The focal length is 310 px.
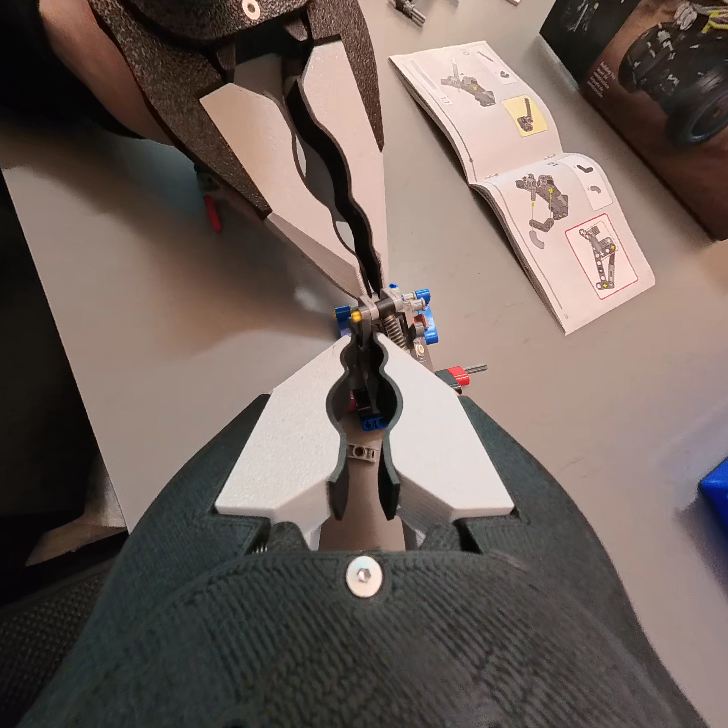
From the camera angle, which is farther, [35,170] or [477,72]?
[477,72]

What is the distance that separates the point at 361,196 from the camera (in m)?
0.139

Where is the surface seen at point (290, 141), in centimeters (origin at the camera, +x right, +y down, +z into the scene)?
(-2.9, -8.8, 12.1)

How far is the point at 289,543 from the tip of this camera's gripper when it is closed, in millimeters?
108

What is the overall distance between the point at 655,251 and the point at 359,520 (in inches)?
12.41

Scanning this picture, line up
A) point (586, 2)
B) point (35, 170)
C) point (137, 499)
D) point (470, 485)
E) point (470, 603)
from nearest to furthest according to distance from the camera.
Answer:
point (470, 603) < point (470, 485) < point (137, 499) < point (35, 170) < point (586, 2)

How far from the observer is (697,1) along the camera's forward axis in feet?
0.690

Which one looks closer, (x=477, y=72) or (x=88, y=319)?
(x=88, y=319)

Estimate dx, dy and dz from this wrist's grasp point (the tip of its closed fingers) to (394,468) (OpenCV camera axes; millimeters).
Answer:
(7, 39, -81)

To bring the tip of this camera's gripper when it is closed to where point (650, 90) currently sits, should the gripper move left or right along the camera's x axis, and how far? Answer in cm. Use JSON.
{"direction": "right", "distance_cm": 23.4}

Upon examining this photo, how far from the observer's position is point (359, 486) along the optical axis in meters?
0.170

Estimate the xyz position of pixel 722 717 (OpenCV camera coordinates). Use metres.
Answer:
(0.202, 0.199, 0.172)

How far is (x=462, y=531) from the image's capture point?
6.1 cm

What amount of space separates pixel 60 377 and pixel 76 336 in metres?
0.031

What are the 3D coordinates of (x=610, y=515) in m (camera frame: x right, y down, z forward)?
(0.154, 0.095, 0.191)

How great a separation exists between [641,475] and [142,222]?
0.356m

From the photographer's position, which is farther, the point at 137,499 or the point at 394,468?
the point at 137,499

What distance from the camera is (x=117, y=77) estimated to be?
4.73 inches

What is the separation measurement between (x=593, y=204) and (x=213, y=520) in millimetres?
317

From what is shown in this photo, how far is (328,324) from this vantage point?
0.191 meters

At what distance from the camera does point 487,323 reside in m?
0.210

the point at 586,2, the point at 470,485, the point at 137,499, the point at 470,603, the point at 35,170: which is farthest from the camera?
the point at 586,2

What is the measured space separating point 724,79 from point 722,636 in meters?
0.370

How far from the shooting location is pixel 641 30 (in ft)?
0.777

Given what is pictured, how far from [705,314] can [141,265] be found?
1.349 feet

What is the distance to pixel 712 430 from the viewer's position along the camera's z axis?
22.0cm

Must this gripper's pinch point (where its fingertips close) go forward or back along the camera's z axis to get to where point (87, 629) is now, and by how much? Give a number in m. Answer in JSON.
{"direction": "back", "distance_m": 0.104}
